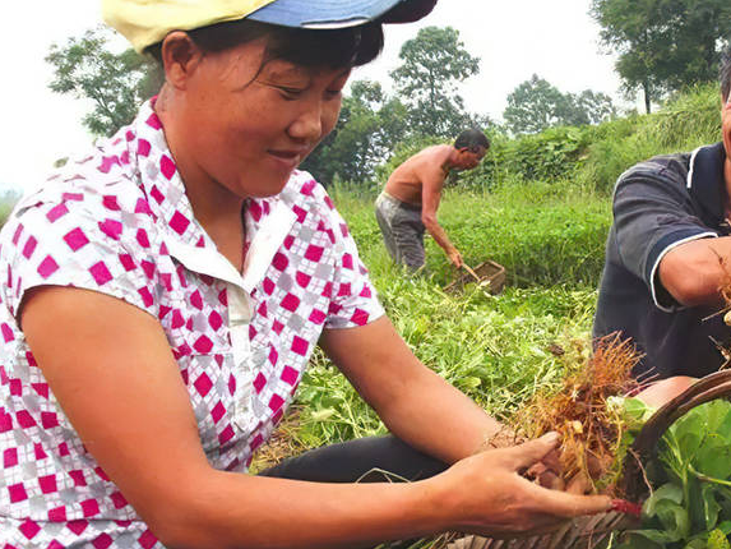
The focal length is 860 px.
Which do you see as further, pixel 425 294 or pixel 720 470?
pixel 425 294

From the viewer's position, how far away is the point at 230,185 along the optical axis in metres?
1.43

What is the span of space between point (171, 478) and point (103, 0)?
2.45 feet

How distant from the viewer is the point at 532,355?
3.62 meters

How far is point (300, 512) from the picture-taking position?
123 centimetres

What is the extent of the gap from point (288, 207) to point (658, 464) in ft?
2.66

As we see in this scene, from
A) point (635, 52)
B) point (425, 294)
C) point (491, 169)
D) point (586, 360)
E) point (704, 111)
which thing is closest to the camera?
point (586, 360)

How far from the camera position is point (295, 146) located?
1.38 meters

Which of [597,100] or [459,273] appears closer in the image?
[459,273]

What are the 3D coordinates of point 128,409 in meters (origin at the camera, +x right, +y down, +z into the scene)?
(-0.33, 0.19, 1.20)

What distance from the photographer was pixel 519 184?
16.3 meters

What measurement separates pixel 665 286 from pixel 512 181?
15495 millimetres

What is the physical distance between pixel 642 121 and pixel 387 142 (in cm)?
3066

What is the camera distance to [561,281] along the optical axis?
7.32 m

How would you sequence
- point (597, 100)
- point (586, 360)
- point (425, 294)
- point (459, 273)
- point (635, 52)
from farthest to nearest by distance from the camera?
point (597, 100) → point (635, 52) → point (459, 273) → point (425, 294) → point (586, 360)

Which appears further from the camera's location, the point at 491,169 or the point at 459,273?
the point at 491,169

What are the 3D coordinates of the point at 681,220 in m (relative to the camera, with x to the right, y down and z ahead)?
(0.79, -0.13, 2.11)

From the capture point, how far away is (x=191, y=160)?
142cm

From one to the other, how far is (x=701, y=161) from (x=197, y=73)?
60.2 inches

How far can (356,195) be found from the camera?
19.8 metres

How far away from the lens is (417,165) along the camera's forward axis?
7.29 metres

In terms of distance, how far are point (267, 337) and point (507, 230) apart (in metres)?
6.52

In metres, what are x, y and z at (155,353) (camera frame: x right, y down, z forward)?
(-0.30, 0.11, 1.24)
